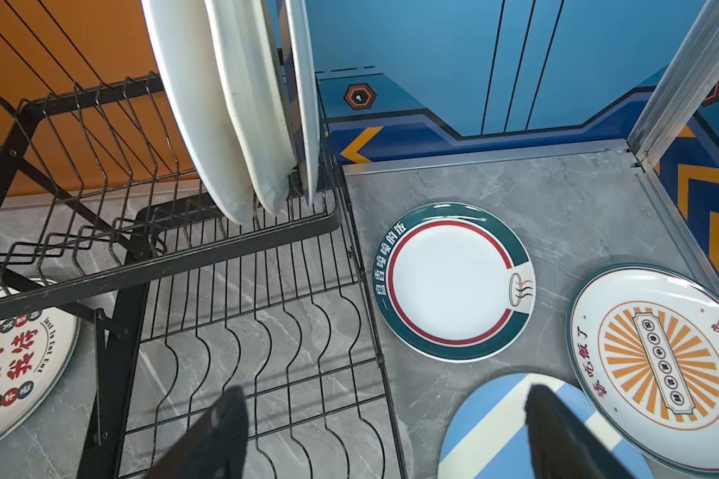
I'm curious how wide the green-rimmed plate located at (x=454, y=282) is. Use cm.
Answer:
About 19.7 cm across.
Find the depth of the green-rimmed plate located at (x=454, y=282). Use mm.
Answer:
The camera is 468 mm from the green-rimmed plate located at (x=454, y=282).
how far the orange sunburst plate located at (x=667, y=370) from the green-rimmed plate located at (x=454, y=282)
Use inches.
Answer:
Approximately 9.4 in.
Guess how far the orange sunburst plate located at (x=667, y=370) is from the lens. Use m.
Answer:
The depth is 0.395 m.
